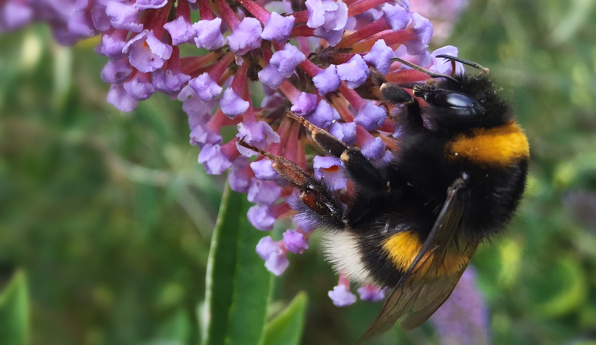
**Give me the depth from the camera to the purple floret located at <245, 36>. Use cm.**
Somewhere near 5.4 cm.

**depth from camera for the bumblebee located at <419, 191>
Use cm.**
Estimated at 6.2 cm.

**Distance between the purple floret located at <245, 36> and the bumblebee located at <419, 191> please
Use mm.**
roughly 19 mm

